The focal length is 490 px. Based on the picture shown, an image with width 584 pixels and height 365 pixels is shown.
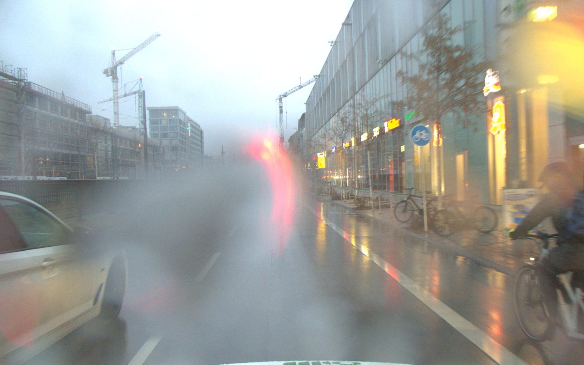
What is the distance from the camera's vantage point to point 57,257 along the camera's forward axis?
4093mm

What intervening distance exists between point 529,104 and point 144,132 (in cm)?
3893

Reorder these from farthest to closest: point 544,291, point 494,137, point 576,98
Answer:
point 576,98, point 494,137, point 544,291

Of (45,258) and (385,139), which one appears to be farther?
(385,139)

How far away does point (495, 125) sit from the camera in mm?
9343

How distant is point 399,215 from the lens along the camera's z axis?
45.7 feet

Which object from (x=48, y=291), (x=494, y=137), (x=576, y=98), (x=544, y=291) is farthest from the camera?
(x=576, y=98)

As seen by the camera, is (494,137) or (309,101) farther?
(309,101)

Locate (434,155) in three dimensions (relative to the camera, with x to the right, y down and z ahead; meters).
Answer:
(3.91, -0.66, 13.89)

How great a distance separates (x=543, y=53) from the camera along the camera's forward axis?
912 centimetres

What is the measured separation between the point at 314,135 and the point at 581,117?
2973cm

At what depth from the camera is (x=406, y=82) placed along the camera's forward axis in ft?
45.5

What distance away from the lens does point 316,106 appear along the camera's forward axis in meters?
42.2

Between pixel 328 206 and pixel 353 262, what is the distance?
198 inches

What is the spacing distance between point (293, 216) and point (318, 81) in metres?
11.2

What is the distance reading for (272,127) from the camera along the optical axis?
42358mm

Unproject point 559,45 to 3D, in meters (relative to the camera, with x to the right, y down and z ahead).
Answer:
(4.87, -2.37, 9.10)

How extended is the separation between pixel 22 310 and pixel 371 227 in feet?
37.1

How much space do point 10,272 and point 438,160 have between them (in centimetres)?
1208

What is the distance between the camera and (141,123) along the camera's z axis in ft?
157

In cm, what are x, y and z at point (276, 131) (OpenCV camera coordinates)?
(-179, -393, 4236)

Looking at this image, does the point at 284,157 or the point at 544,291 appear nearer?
the point at 544,291

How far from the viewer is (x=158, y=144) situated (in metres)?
53.3
